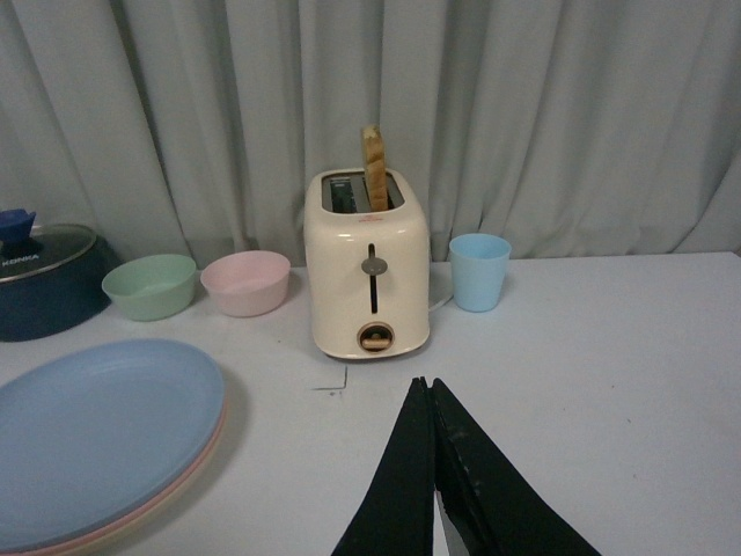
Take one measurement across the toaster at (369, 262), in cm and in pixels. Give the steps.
True size ≈ 12.6 cm
Edge pixels: (306, 268), (429, 258)
Size in pixels = √((429 - 306)² + (268 - 258)²) = 123 px
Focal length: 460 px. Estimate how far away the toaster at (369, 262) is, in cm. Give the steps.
Distance from the camera = focal length · true size / size in pixels = 460 · 12.6 / 123 = 47.1 cm
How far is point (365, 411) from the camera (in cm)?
44.6
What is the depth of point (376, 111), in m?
0.574
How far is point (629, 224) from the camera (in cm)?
67.8
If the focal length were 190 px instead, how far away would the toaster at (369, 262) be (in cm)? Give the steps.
Distance from the camera = focal length · true size / size in pixels = 190 · 12.6 / 123 = 19.5 cm
